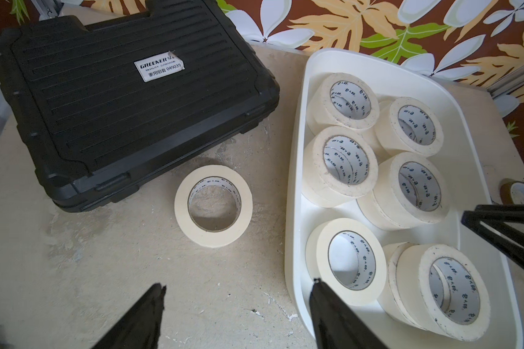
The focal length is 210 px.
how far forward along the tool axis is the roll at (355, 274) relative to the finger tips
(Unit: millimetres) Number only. 175
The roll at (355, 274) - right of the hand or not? yes
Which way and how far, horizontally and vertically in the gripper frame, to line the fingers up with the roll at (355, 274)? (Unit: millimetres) 188 right / 200 down
